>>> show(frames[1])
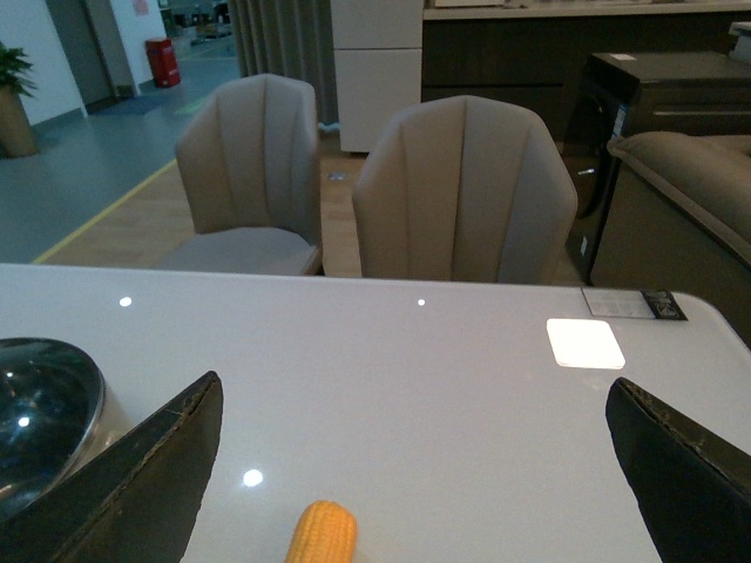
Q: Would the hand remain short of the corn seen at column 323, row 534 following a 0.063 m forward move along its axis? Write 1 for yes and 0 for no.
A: 1
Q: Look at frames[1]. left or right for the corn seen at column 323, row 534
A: From what I can see, left.
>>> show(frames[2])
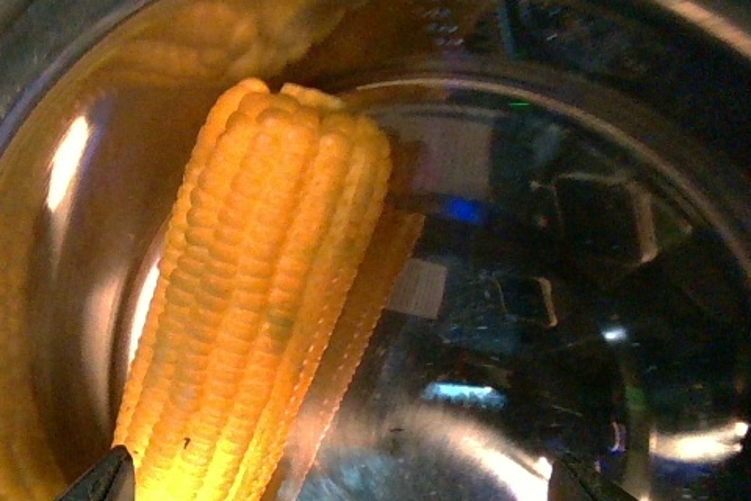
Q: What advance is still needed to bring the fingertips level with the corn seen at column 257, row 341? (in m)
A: Roughly 0.061 m ahead of the tips.
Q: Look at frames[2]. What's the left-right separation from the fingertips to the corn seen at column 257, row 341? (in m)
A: 0.016 m left, approximately.
